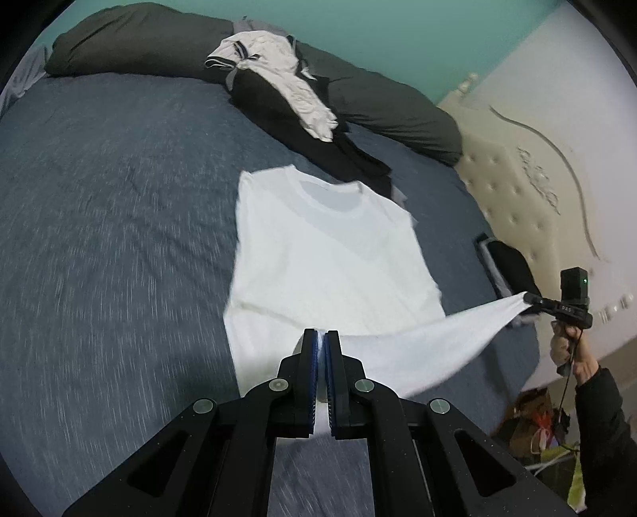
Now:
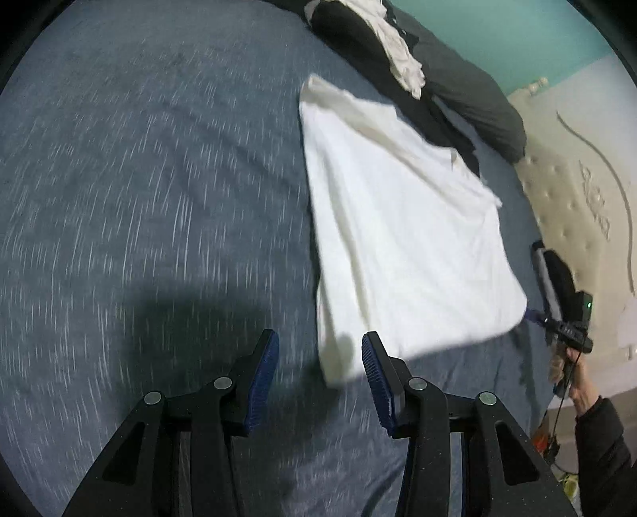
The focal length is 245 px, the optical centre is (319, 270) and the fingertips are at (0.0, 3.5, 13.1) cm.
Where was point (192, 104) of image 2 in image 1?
[145, 213]
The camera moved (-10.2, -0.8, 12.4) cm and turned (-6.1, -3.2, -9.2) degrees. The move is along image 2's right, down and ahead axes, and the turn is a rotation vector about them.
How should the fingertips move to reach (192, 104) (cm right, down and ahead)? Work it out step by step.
In image 1: (145, 213)
Lens distortion: too large to triangulate
Depth by eye ≈ 14.3 cm
Right of the camera ≈ -10.3 cm
Down from the camera ≈ -13.4 cm
From the fingertips = (right, down, depth) − fingertips = (-10.3, -13.4, 14.3) − (0.0, 3.5, 13.1) = (-10.3, -16.9, 1.2) cm
If I closed now, would that point be between the fingertips? no
